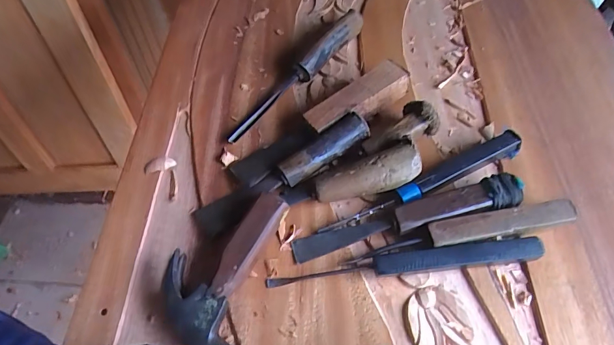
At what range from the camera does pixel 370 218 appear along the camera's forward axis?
379mm

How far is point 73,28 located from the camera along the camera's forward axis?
955 millimetres

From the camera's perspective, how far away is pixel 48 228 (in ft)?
4.399

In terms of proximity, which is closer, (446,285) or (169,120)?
(446,285)

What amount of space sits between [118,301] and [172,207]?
99 mm

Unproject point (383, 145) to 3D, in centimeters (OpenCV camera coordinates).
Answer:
(7.8, -2.8, 39.6)

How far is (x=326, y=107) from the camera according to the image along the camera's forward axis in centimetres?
42.1

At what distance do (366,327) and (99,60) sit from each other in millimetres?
1025

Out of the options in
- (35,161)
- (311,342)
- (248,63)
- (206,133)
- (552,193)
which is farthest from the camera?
(35,161)

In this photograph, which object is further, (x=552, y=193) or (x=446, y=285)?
(x=552, y=193)

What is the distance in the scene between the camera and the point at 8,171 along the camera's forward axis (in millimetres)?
1290

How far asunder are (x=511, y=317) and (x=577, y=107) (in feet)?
0.828

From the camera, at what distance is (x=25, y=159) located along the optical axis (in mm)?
1263

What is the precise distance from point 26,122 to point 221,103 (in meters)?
1.018

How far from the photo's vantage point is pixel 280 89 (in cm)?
46.8

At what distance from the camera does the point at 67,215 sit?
53.21 inches

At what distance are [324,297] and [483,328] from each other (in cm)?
13.8

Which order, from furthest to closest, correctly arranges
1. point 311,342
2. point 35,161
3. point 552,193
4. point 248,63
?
point 35,161 > point 248,63 > point 552,193 > point 311,342

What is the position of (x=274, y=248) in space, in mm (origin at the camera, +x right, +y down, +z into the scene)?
(-31, 72, 369)

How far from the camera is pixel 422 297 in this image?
0.348 m

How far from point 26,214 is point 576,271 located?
1.607 m

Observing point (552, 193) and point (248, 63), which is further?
point (248, 63)

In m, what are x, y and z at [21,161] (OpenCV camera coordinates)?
(-0.931, -0.037, 1.268)
